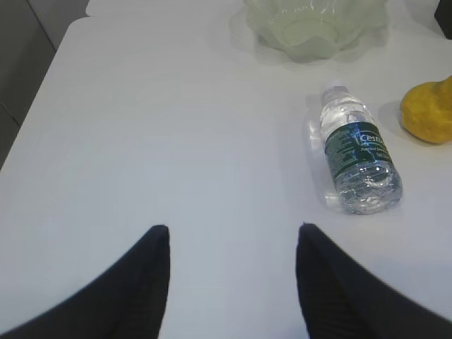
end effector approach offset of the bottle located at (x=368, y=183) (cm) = 20.5
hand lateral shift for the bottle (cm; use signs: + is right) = 13.3
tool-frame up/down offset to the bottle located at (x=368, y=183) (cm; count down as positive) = 7.1
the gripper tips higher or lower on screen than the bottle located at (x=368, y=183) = lower
